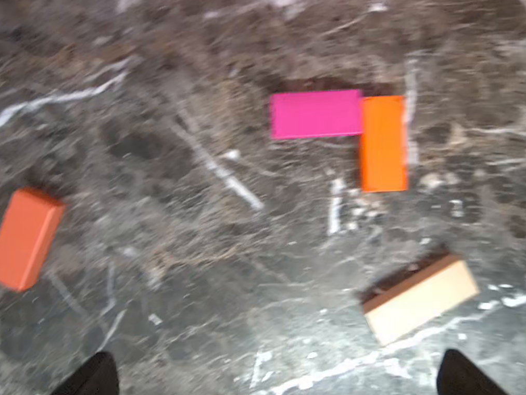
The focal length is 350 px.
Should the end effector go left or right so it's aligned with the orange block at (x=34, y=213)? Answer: Left.
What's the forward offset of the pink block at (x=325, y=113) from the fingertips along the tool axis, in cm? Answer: Approximately 16.4 cm.
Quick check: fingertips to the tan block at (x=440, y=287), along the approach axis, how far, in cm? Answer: Approximately 11.8 cm.
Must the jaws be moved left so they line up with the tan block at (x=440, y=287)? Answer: No.
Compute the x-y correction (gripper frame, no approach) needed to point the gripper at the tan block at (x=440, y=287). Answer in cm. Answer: 11.5 cm right; 8.7 cm down.
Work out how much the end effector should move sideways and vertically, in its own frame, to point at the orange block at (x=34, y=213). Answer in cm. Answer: 16.4 cm left; 4.5 cm down.
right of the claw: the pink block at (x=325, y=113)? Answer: Yes.
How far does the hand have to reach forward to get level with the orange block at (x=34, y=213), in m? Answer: Approximately 0.140 m.
